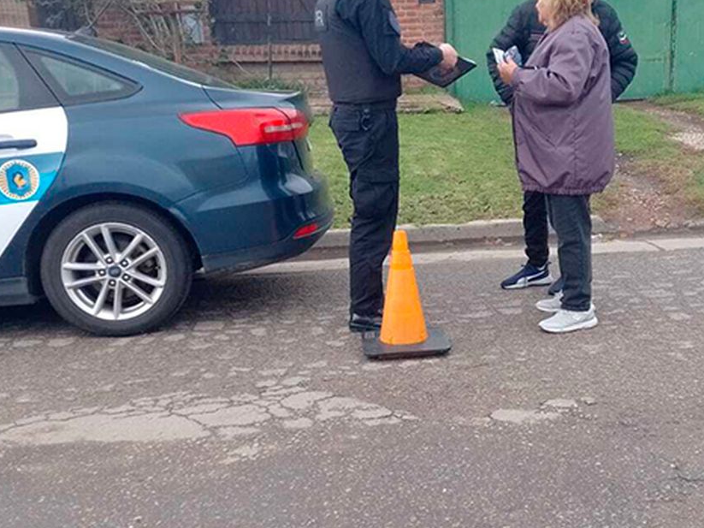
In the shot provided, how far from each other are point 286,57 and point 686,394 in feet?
28.0

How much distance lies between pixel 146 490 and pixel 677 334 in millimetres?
2550

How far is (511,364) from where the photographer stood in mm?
4141

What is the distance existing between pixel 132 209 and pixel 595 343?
2.35 metres

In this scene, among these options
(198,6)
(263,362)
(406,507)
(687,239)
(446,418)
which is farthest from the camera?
(198,6)

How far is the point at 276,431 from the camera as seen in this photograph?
12.0 feet

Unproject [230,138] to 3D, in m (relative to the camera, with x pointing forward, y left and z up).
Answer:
(4.67, 0.60, 0.63)

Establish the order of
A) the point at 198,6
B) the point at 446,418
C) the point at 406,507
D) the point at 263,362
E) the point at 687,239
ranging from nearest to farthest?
the point at 406,507 < the point at 446,418 < the point at 263,362 < the point at 687,239 < the point at 198,6

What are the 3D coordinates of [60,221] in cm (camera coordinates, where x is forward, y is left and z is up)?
(472, 141, 21)

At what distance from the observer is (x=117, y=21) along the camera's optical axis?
11.2m

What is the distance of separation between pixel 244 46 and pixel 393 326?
7.65 meters

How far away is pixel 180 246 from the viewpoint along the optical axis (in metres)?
4.75

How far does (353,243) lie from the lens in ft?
15.2

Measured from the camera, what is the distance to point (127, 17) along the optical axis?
11.2 metres

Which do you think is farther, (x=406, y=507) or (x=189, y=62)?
(x=189, y=62)

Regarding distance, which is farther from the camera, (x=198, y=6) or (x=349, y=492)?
(x=198, y=6)

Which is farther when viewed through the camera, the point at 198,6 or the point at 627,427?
the point at 198,6

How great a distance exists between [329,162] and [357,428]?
4.75m

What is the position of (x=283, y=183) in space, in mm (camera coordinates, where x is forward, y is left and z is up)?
(4806, 345, 415)

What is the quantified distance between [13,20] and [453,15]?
5.36 m

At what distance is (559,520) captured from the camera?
9.45 ft

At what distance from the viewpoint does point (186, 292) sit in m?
4.81

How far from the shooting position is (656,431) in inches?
133
